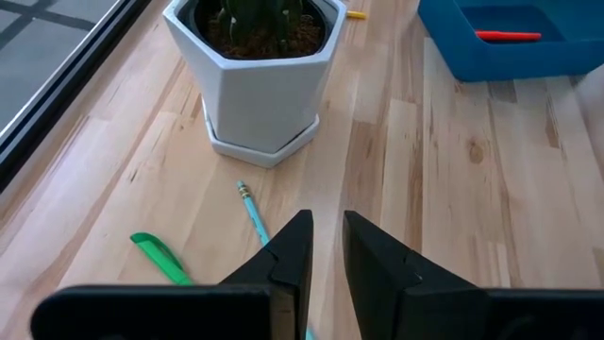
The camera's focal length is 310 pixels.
> To grab the teal pencil at pixel (243, 192) from the side while staying clear of the green pen at pixel (152, 246), approach from its left or right side, camera's view?
right
> Which of the teal pencil at pixel (243, 192) or the green pen at pixel (152, 246) leaves more empty space between itself and the bottom of the image?
the teal pencil
> Which side of the photo is the green pen at pixel (152, 246) not on, right or left?
right
